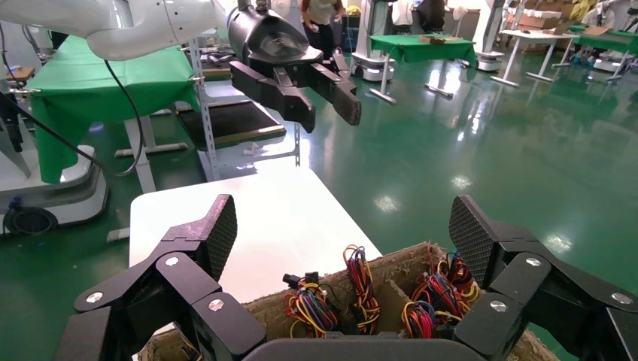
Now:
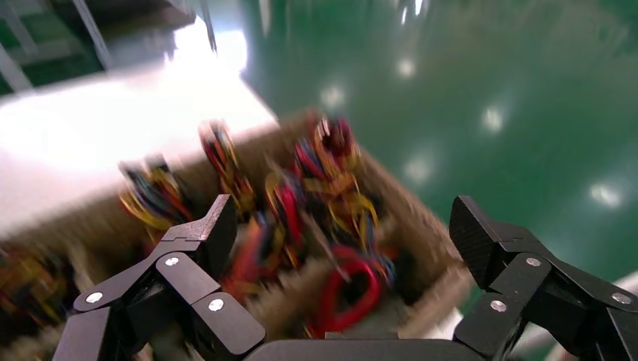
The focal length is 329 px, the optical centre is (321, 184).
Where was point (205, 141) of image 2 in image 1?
[349, 261]
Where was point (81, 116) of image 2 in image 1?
[199, 211]
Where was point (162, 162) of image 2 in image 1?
[314, 275]
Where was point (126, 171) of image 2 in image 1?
[288, 279]
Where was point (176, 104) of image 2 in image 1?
[275, 208]
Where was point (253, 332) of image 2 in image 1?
on the gripper
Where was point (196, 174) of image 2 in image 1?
[333, 287]
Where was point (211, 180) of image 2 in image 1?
[342, 292]
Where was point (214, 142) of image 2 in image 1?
[356, 263]
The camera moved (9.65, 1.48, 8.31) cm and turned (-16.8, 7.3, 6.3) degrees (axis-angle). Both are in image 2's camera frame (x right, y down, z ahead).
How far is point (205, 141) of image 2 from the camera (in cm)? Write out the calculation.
Same point in image 1: (349, 261)
Lens distortion: small
Without the rotation = (349, 261) rotated by (16.8, -7.3, -6.3) degrees = (309, 162)
Disparity in x = 309 - 205 = 104 px
Pixels from centre = 309 - 321 = -12 px
Depth = (focal length × move right - pixels from centre × move ahead) / disparity = (329 × 9.65 - (-12) × 8.31) / 104 = (3174.85 - (-99.72)) / 104 = 3274.57 / 104 = 31.5 cm
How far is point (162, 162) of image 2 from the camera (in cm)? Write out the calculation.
Same point in image 1: (314, 275)
Lens distortion: small
Without the rotation = (314, 275) rotated by (16.8, -7.3, -6.3) degrees = (277, 179)
Disparity in x = 277 - 162 = 115 px
Pixels from centre = 277 - 321 = -44 px
Depth = (focal length × move right - pixels from centre × move ahead) / disparity = (329 × 9.65 - (-44) × 8.31) / 115 = (3174.85 - (-365.64)) / 115 = 3540.49 / 115 = 30.8 cm
